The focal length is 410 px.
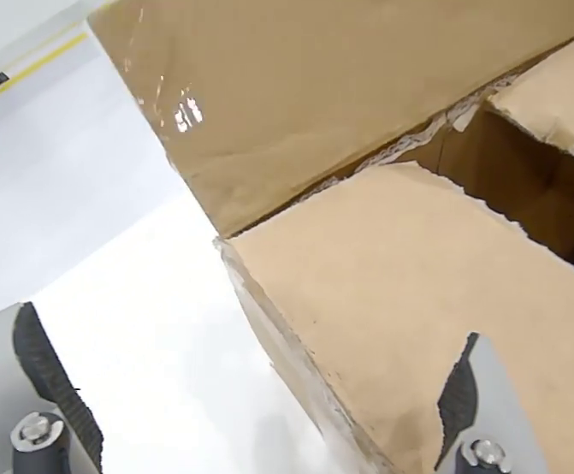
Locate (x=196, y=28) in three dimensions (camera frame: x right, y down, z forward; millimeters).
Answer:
(-47, -106, 229)

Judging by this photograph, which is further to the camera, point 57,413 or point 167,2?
point 167,2

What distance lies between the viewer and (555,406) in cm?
14.2

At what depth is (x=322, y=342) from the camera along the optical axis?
167 millimetres

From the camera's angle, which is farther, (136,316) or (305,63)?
(136,316)

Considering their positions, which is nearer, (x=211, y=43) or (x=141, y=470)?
(x=211, y=43)

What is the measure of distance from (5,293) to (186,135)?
1.479 metres

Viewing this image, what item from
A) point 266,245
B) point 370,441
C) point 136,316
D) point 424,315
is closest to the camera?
point 370,441

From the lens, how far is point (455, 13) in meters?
0.267

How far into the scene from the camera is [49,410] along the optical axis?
0.070 metres

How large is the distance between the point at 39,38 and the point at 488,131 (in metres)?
2.835

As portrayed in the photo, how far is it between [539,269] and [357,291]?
0.252ft

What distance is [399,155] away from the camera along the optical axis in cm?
25.2

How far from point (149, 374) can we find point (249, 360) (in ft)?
0.299

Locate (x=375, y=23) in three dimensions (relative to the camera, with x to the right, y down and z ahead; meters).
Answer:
(0.049, -0.117, 0.254)

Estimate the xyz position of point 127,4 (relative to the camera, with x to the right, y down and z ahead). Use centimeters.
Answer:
(-8.0, -11.6, 22.0)

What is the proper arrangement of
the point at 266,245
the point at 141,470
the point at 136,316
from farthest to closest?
1. the point at 136,316
2. the point at 141,470
3. the point at 266,245

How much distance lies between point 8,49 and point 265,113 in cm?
276.8

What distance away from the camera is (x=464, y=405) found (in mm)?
86

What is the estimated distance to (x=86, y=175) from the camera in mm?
1668

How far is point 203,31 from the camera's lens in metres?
0.229

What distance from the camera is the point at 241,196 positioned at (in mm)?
224

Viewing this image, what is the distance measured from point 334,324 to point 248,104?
129 millimetres
